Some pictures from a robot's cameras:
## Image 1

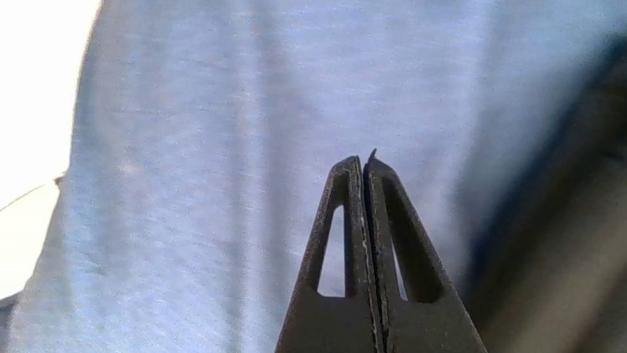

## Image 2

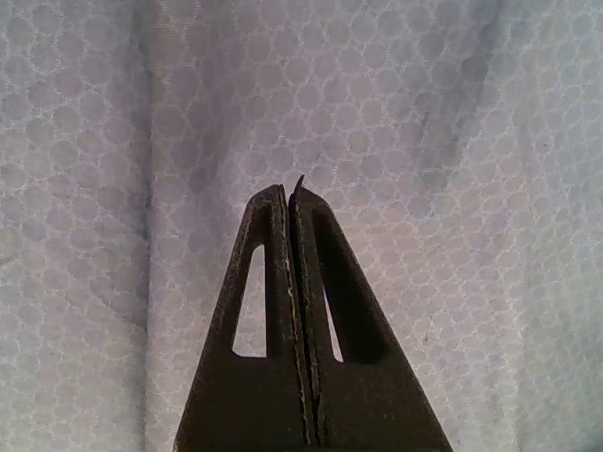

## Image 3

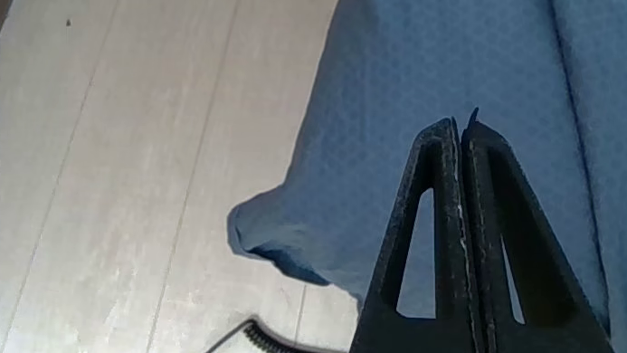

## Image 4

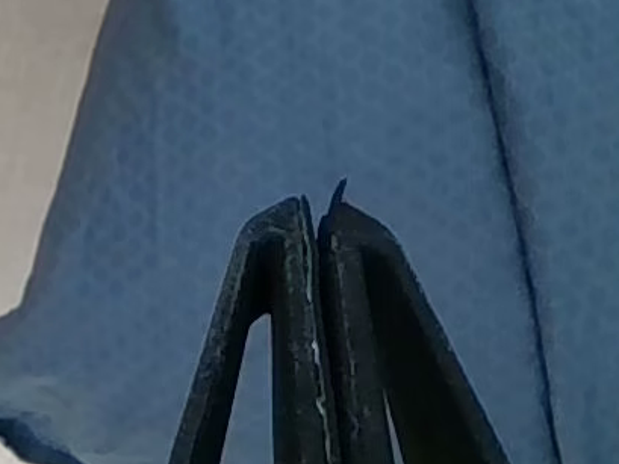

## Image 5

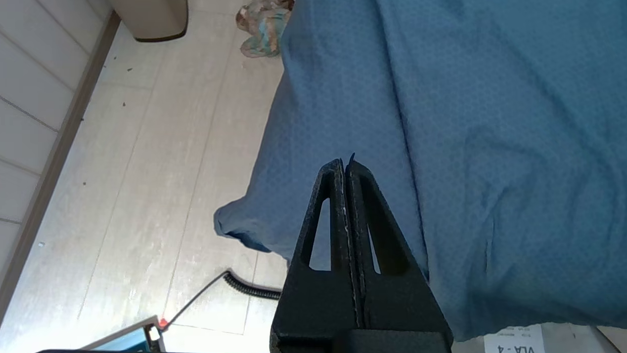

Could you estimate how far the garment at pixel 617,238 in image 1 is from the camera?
7.0 inches
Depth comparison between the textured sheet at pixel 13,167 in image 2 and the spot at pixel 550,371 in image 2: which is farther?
The spot at pixel 550,371 in image 2
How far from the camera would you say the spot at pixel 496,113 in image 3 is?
11.5 inches
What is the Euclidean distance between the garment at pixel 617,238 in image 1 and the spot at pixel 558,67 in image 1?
3.3 inches
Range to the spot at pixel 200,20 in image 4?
12.7 inches
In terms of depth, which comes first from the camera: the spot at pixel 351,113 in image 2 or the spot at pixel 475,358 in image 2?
The spot at pixel 351,113 in image 2
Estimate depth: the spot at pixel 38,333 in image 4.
13.4 inches
